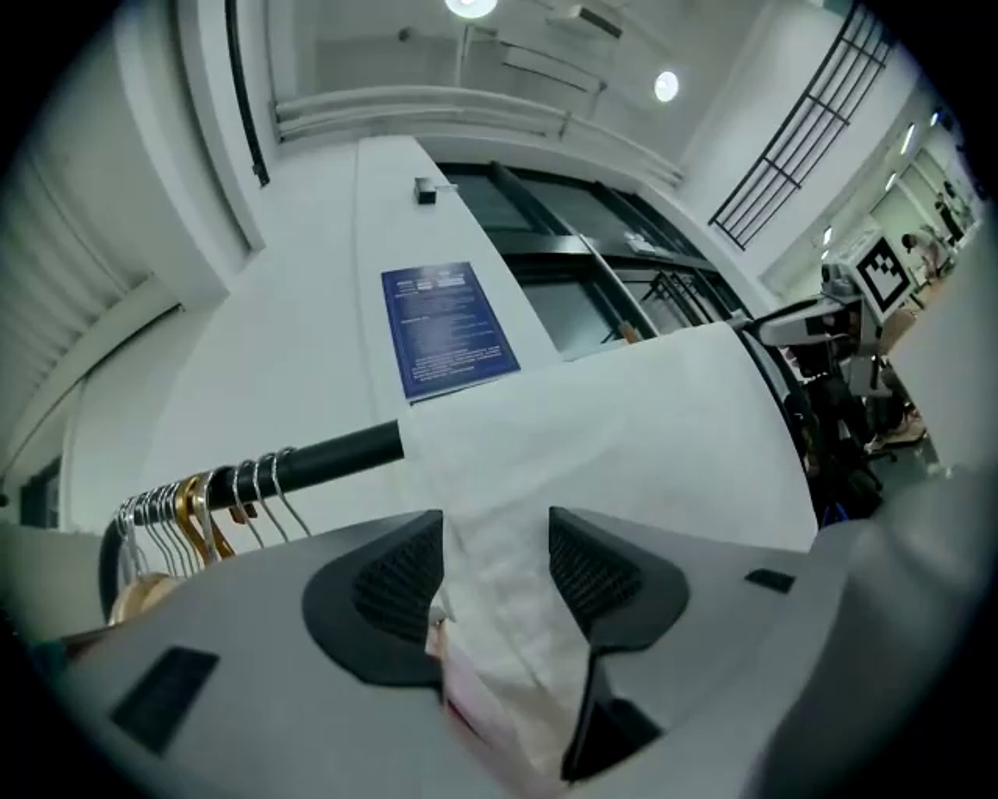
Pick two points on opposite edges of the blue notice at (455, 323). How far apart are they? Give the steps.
True size ≈ 29.9 cm
Opposite edges: (392, 339), (495, 313)
Size in the image = √((495 - 392)² + (339 - 313)²) = 106 px
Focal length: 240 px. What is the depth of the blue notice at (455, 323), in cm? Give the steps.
Distance from the camera = focal length · true size / size in the image = 240 · 29.9 / 106 = 67.7 cm
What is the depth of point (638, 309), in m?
1.298
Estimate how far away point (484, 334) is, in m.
0.638
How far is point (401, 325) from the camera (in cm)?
60.1
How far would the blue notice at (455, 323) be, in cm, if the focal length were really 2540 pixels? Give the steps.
Distance from the camera = focal length · true size / size in the image = 2540 · 29.9 / 106 = 716.5 cm
